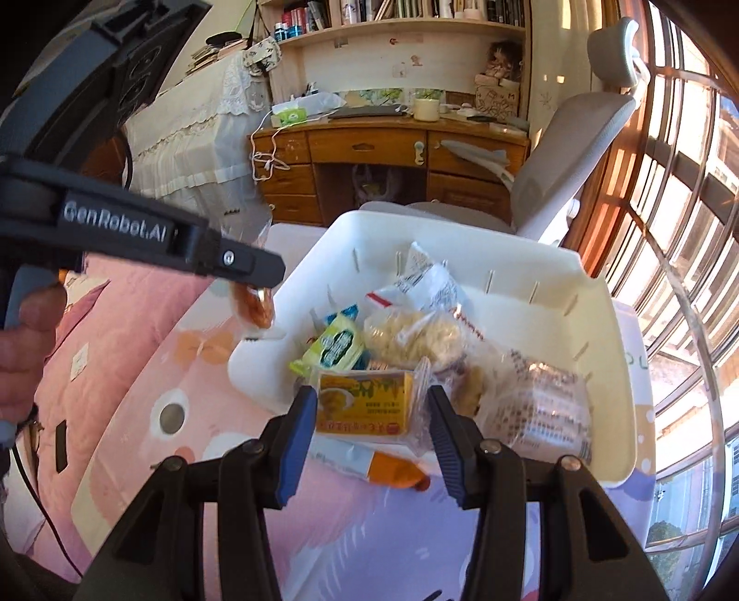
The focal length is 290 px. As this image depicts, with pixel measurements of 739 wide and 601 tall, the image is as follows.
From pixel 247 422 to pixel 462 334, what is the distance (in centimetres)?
22.3

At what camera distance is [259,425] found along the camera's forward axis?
0.829 feet

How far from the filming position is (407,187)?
135.7cm

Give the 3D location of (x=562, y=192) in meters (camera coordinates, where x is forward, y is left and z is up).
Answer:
(0.326, -0.293, 0.192)

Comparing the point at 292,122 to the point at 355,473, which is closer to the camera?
the point at 355,473

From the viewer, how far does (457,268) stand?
332mm

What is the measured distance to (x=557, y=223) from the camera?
41.5 cm

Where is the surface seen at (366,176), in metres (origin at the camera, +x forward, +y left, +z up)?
(1.416, 0.024, 0.778)

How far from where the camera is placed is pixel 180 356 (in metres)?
0.317

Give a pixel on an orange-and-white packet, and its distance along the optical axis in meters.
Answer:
(388, 466), 0.177 meters

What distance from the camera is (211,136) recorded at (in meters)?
1.003

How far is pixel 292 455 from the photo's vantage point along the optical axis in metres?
0.077

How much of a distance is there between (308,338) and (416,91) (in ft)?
4.691

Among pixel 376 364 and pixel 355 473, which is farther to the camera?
pixel 376 364

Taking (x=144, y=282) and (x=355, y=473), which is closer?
(x=355, y=473)

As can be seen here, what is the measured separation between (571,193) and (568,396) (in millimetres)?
341

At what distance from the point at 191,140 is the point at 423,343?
162.2 centimetres

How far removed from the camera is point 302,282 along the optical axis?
273 mm
